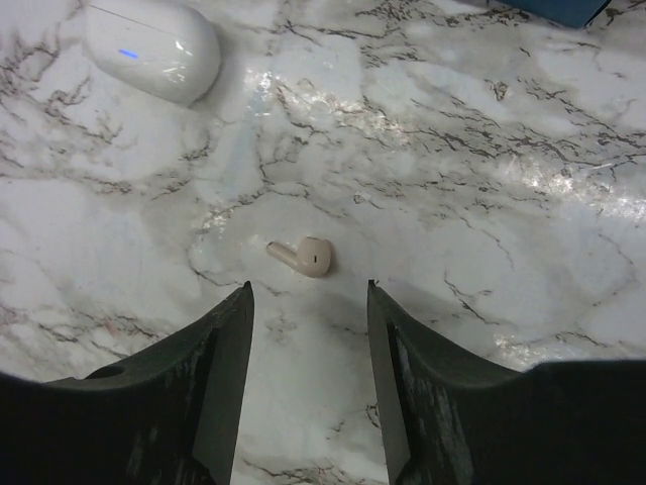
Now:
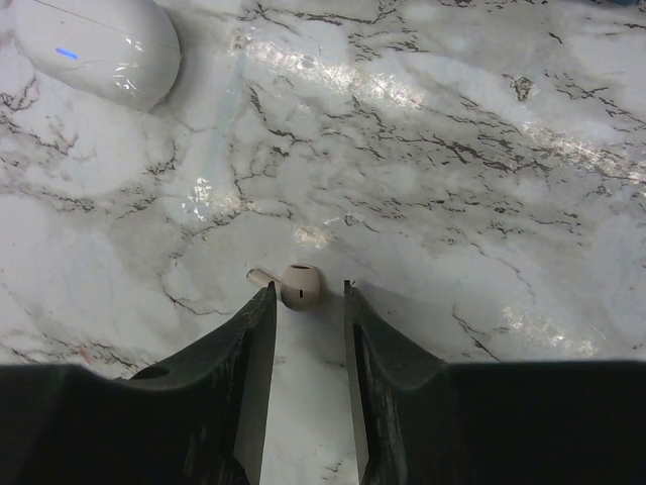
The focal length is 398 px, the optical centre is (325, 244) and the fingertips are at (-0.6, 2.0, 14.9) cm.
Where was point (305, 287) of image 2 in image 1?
[319, 254]
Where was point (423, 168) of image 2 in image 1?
[420, 154]
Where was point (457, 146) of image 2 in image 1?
[448, 136]
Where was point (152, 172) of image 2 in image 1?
[187, 158]
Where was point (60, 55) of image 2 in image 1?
[122, 54]
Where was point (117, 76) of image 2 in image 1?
[169, 71]
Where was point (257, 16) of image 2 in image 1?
[286, 30]
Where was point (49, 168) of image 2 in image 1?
[93, 155]
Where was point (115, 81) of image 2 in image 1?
[167, 76]
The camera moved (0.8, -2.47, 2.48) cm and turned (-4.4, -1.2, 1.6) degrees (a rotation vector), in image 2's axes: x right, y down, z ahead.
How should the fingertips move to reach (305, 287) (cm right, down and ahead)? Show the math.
Same point in image 1: (319, 254)
Lens distortion: small
With the camera's turn undone = (319, 254) rotated by (4.4, 1.2, -1.6) degrees = (327, 223)
Parallax in y = 223 - 287 = -64 px
Pixels from centre = 223 - 244 = -21 px
Depth = (focal length * move down - pixels from centre * move ahead) / parallax = (398 * (-2.47) - (-21) * 2.48) / (-64) = (-983.06 - (-52.08)) / (-64) = -930.98 / (-64) = 14.5 cm
Right of the camera = (x - centre x) * depth / focal length = (305 - 325) * 14.5 / 398 = -0.7 cm
Down from the camera = (y - centre y) * depth / focal length = (287 - 244) * 14.5 / 398 = 1.6 cm
From the fingertips = (right, down, depth) - fingertips = (-0.7, 1.6, 14.5) - (-0.6, 2.0, 14.9) = (-0.1, -0.4, -0.4) cm
Between the fingers? yes
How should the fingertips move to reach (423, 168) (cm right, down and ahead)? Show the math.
Same point in image 1: (420, 154)
Lens distortion: small
With the camera's turn undone = (420, 154) rotated by (4.4, 1.2, -1.6) degrees = (428, 118)
Parallax in y = 118 - 168 = -50 px
Pixels from centre = 118 - 244 = -126 px
Depth = (focal length * move down - pixels from centre * move ahead) / parallax = (398 * (-2.47) - (-126) * 2.48) / (-50) = (-983.06 - (-312.48)) / (-50) = -670.58 / (-50) = 13.4 cm
Right of the camera = (x - centre x) * depth / focal length = (423 - 325) * 13.4 / 398 = 3.3 cm
Down from the camera = (y - centre y) * depth / focal length = (168 - 244) * 13.4 / 398 = -2.6 cm
From the fingertips = (right, down, depth) - fingertips = (3.3, -2.6, 13.4) - (-0.6, 2.0, 14.9) = (3.9, -4.6, -1.5) cm
Between the fingers? no
